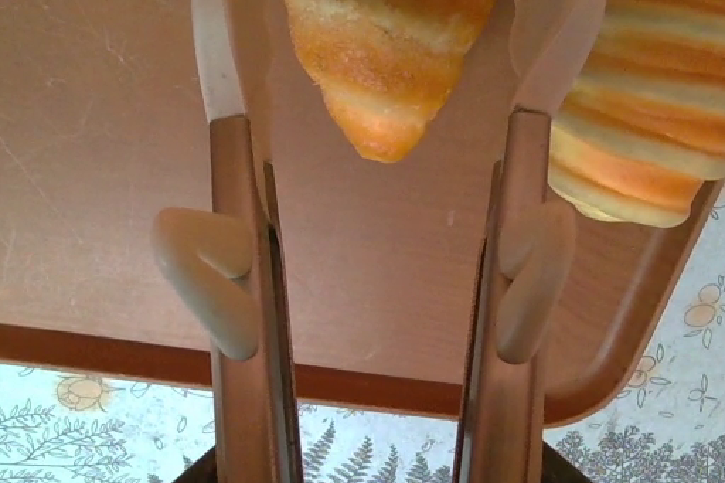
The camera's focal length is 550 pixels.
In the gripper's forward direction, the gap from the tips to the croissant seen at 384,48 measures 3 in.
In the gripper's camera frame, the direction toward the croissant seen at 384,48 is up.
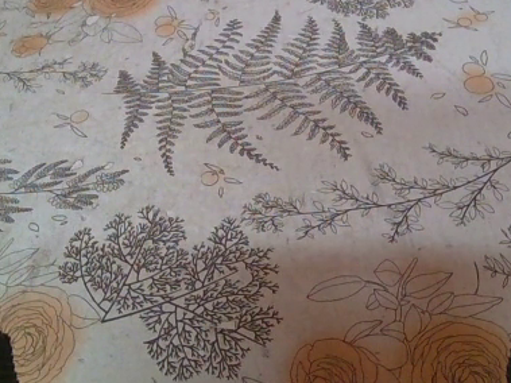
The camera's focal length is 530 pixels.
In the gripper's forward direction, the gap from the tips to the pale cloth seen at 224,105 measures 6 in.
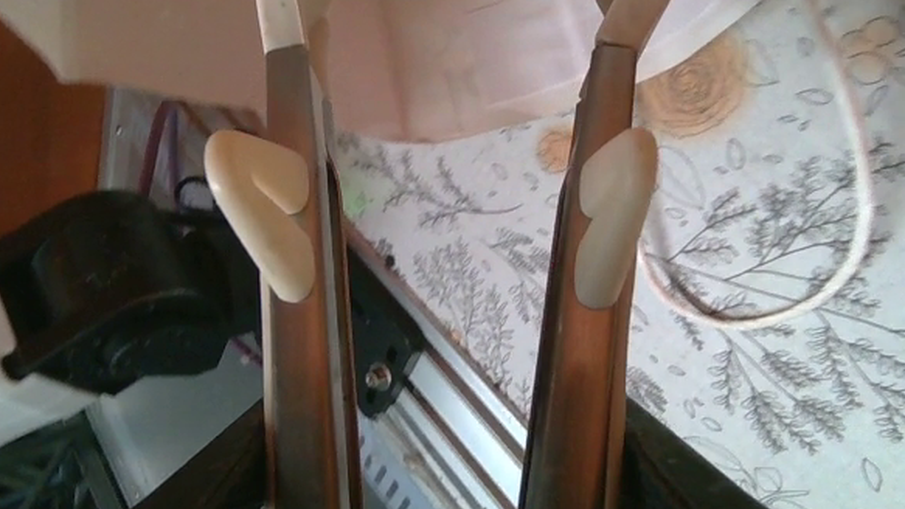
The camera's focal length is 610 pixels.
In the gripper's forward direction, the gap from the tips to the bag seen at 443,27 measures 8 in.
